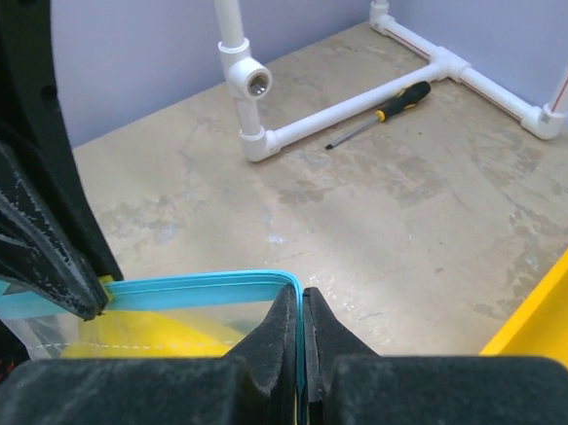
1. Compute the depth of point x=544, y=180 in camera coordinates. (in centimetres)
53.8
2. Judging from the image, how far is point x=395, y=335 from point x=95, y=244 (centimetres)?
33.7
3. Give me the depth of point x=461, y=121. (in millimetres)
622
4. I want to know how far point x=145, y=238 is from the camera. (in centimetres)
52.7
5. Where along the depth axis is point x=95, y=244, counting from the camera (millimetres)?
168
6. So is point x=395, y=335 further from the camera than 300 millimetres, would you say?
Yes
